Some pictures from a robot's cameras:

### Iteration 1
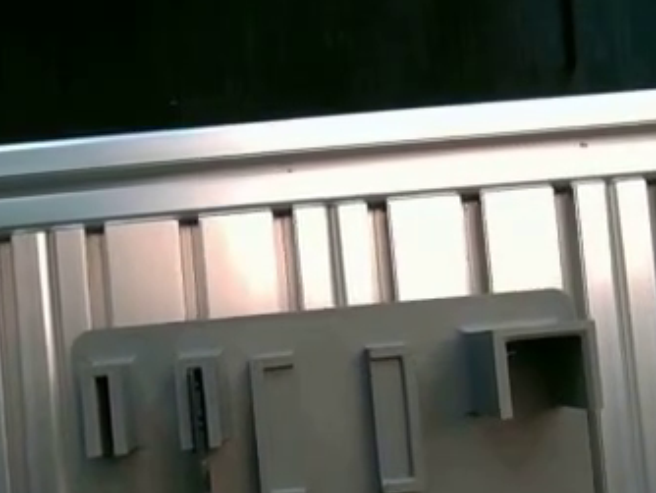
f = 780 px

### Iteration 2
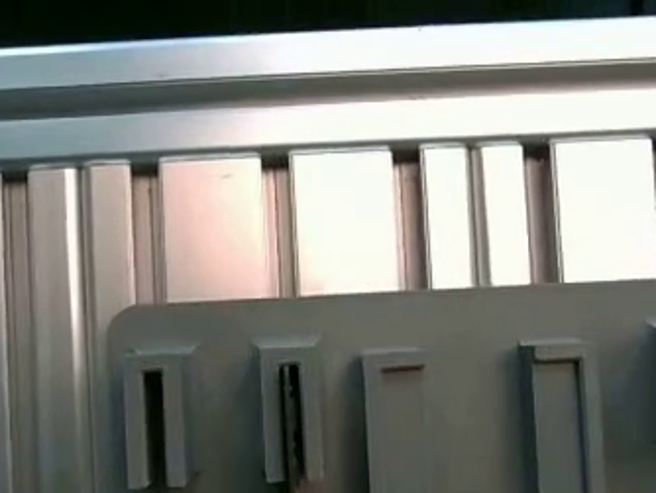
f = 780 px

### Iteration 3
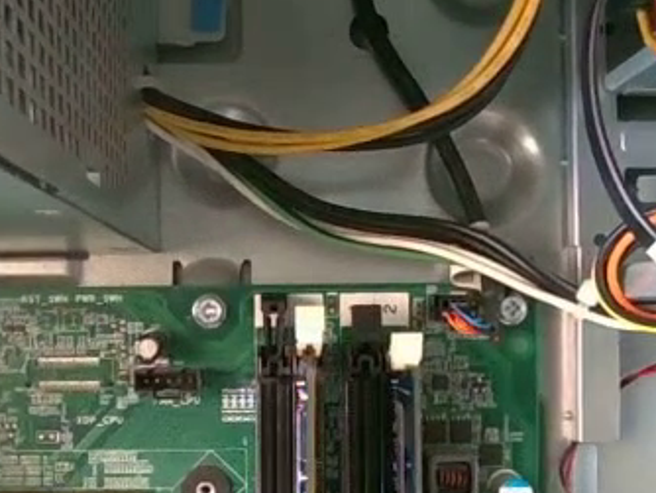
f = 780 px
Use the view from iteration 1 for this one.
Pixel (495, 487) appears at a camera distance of 0.317 metres.
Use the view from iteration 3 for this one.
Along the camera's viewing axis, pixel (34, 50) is 0.098 metres out.
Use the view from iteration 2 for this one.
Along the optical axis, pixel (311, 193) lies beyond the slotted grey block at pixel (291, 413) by 0.035 metres.
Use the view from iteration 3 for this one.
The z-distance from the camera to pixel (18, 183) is 0.093 metres.
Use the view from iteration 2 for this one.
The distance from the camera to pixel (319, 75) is 0.243 metres.
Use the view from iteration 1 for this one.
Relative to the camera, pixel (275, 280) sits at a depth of 0.327 metres.
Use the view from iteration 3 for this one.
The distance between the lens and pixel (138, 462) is 0.181 metres.
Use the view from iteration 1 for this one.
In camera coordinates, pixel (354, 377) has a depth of 0.317 metres.
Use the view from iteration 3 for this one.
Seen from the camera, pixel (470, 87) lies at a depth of 0.159 metres.
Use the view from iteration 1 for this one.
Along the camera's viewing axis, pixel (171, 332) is 0.313 metres out.
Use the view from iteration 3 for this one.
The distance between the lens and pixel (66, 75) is 0.113 metres.
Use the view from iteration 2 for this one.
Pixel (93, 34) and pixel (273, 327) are 0.987 metres apart.
